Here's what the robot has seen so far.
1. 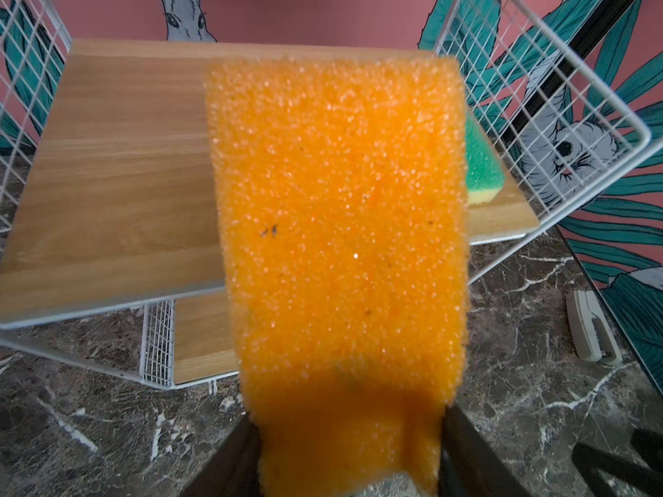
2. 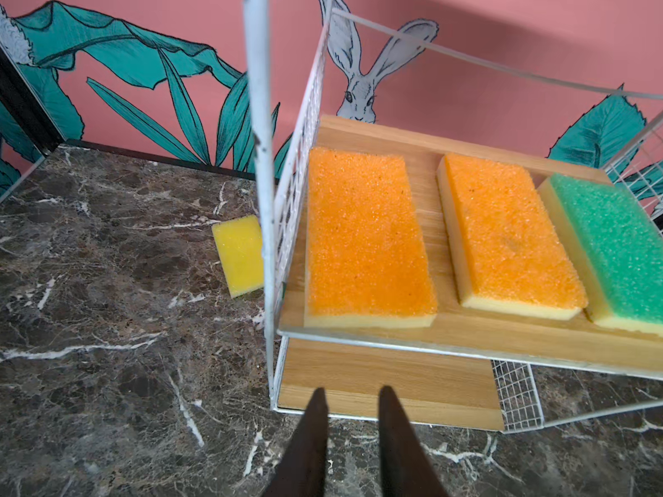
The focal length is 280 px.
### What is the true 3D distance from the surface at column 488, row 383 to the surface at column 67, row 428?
49.5cm

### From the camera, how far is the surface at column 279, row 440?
33.3cm

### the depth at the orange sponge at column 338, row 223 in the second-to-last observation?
6.8cm

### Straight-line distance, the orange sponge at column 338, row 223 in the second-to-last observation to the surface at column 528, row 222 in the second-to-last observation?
17.1cm

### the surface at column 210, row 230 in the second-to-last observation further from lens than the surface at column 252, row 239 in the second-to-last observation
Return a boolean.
true

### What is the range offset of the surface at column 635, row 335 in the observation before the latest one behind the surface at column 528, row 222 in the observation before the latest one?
30.5cm

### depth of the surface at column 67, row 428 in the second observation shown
31.9cm

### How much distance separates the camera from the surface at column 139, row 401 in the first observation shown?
32.9cm

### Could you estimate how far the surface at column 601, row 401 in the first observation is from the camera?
39.2cm

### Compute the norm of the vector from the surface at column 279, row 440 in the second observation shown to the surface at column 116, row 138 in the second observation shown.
55.8cm

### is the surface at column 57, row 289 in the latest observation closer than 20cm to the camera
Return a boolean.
false

